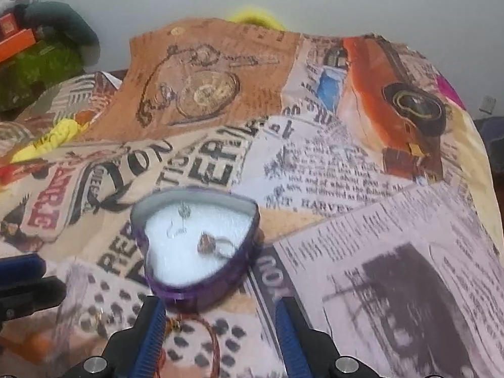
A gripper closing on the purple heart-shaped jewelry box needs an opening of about 8 centimetres.
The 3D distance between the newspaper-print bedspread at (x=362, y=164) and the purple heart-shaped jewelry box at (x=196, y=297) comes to 22 centimetres.
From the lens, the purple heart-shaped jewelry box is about 21 centimetres away.
